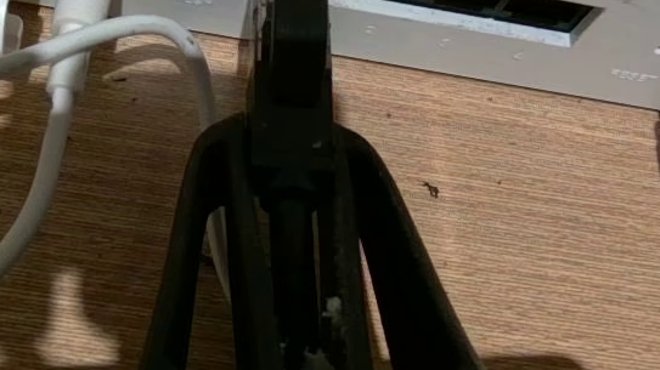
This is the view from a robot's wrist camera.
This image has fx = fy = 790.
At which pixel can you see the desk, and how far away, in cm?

(650, 340), 13.6 centimetres

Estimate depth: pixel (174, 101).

around 13.1 centimetres

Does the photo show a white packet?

no

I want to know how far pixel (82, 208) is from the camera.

around 12.0 centimetres

